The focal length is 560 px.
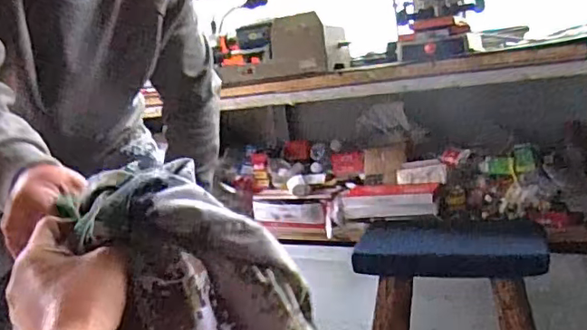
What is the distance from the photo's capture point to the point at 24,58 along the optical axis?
31.44 inches

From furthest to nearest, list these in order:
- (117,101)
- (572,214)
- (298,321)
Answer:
(572,214) > (117,101) > (298,321)

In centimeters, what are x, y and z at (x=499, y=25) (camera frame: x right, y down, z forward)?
(47.1, -31.7, 127.9)

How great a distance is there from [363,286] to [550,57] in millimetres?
711

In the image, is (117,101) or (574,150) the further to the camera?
(574,150)

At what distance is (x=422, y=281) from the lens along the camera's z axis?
1277 millimetres

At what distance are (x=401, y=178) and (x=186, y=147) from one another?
0.572m

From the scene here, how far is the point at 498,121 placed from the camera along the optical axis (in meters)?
1.248

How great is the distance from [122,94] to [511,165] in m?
0.821

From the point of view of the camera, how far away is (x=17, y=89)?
81.0 cm

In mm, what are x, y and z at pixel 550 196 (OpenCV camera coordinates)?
(526, 64, 1148)

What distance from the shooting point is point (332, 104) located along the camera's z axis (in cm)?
147.0

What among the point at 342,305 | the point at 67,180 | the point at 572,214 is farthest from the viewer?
the point at 342,305

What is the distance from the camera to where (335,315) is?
4.690ft

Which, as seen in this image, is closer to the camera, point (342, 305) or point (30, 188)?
point (30, 188)

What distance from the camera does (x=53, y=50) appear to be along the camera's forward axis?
82.9cm

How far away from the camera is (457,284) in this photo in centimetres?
123.3

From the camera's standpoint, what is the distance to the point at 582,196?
1.093 m

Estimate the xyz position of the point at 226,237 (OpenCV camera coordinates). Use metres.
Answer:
(-0.051, 0.056, 0.432)

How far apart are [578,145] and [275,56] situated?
2.151ft

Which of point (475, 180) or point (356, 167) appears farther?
point (356, 167)

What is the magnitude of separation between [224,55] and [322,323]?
0.713 metres

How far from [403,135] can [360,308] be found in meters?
0.446
